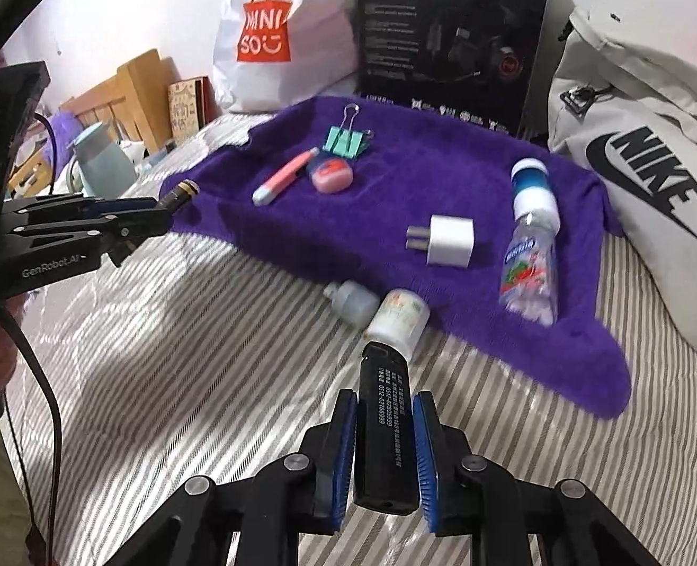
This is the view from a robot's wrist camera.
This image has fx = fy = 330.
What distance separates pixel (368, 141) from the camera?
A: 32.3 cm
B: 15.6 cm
A
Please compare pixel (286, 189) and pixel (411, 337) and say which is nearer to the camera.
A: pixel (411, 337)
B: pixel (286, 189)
A
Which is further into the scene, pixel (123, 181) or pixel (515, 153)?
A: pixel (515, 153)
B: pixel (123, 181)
B
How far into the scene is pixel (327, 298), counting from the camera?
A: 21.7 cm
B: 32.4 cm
A
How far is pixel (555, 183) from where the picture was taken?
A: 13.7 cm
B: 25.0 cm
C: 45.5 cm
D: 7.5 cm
B
